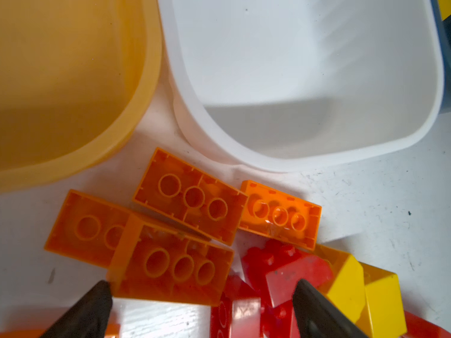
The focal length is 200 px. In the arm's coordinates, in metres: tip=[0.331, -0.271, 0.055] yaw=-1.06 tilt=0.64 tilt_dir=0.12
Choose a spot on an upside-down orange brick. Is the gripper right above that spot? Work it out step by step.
Upside-down orange brick: at (172, 269)
Spot straight below the gripper: (191, 276)
Offset right in the image ≈ -0.010 m
Offset up in the image ≈ 0.006 m
Image right, in the arm's axes = (cos(yaw), sin(yaw)) = (cos(-1.06), sin(-1.06)) = (0.489, -0.872)
Image up, in the arm's axes = (-sin(yaw), cos(yaw)) = (0.872, 0.489)
Move = offset right * image right + offset up * image up = -0.010 * (0.489, -0.872) + 0.006 * (0.872, 0.489) = (0.000, 0.012) m
Goal = tip + move = (0.331, -0.271) + (0.000, 0.012) = (0.331, -0.259) m
Distance to move = sqrt(0.000^2 + 0.012^2) = 0.012 m
Lined up (within 0.02 m)? 0.012 < 0.02, so yes
